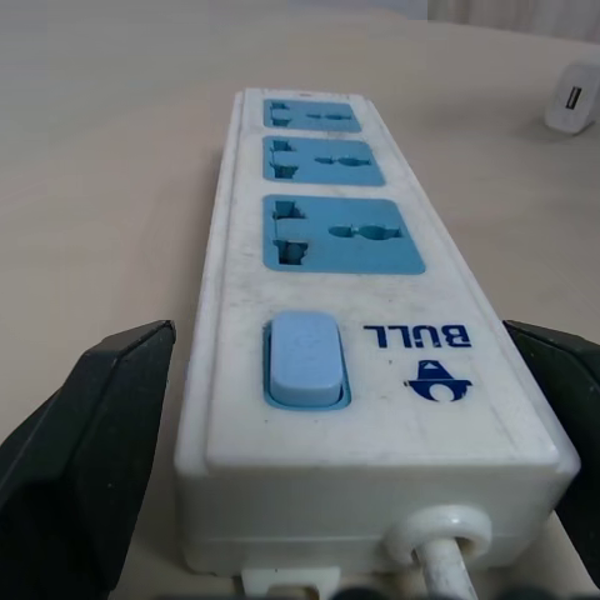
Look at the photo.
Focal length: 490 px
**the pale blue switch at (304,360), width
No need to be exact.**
11 millimetres

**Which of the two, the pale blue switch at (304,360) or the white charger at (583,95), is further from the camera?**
The white charger

